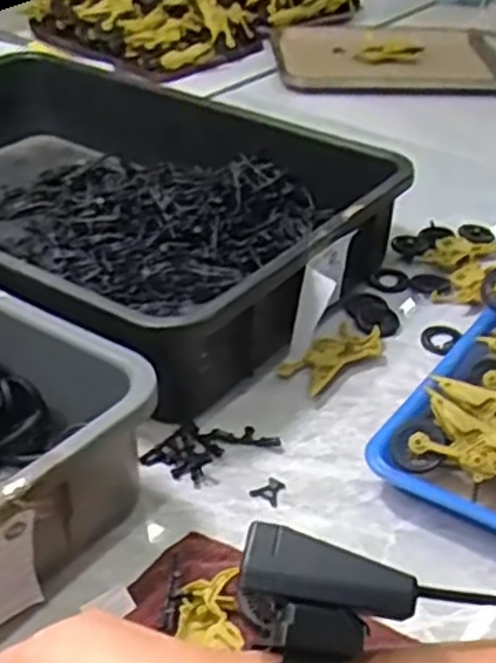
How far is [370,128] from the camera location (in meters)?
1.119

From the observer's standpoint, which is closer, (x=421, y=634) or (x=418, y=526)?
(x=421, y=634)

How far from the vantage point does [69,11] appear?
1.285 metres

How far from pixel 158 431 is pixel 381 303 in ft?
0.807

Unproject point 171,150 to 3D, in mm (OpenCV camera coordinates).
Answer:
(-85, -203, 964)

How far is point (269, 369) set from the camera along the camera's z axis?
2.144ft

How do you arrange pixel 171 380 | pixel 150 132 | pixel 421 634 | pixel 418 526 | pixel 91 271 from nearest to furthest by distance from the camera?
pixel 421 634, pixel 418 526, pixel 171 380, pixel 91 271, pixel 150 132

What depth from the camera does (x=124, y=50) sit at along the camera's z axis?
1.240m

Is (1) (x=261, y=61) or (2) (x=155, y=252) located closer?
(2) (x=155, y=252)

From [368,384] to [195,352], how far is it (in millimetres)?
151

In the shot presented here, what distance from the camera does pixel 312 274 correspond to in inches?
24.79

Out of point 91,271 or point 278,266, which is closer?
point 278,266

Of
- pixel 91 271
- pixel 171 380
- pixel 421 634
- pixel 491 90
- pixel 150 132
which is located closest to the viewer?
pixel 421 634

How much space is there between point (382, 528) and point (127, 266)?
35.0cm

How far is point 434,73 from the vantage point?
122.6 cm

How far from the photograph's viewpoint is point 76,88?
3.198ft

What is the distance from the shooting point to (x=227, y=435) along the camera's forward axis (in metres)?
0.588

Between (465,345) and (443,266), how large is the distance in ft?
0.530

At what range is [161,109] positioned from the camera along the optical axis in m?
0.949

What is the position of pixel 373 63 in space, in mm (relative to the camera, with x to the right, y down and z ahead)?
(190, -397, 1253)

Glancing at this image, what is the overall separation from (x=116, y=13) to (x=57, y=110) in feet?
1.043

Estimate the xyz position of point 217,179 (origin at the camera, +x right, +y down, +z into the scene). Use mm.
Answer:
(-28, -145, 812)

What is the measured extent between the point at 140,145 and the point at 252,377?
1.461 feet
